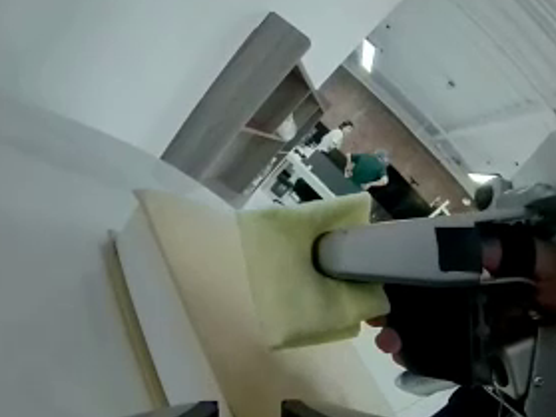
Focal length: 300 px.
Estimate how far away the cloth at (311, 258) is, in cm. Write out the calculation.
True size ≈ 7.1 cm
Endpoints: (303, 205), (324, 341)
Size in the image = √((324 - 303)² + (341 - 205)²) = 138 px
Distance = focal length · true size / size in the image = 300 · 7.1 / 138 = 15.4 cm
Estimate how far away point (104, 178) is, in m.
0.231
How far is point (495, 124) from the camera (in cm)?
271.6
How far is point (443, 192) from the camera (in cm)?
388.3
